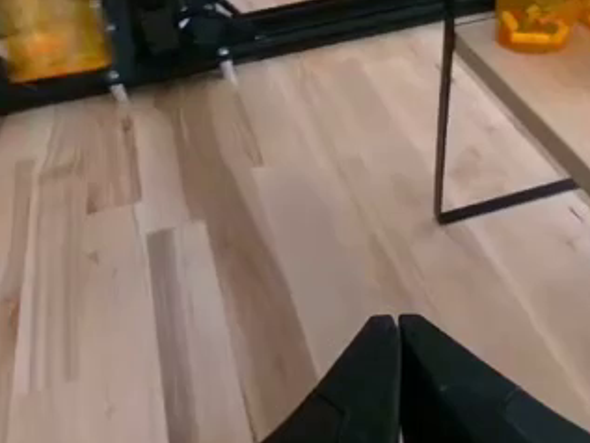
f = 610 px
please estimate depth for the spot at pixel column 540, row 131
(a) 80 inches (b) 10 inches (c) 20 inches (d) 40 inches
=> (b) 10 inches
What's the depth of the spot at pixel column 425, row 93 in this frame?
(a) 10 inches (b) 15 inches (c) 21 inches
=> (c) 21 inches
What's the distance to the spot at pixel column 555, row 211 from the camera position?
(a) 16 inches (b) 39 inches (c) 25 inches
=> (a) 16 inches
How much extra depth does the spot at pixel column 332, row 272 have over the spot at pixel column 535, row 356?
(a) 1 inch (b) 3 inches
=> (b) 3 inches
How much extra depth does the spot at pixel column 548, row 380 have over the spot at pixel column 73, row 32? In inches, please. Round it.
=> 2 inches
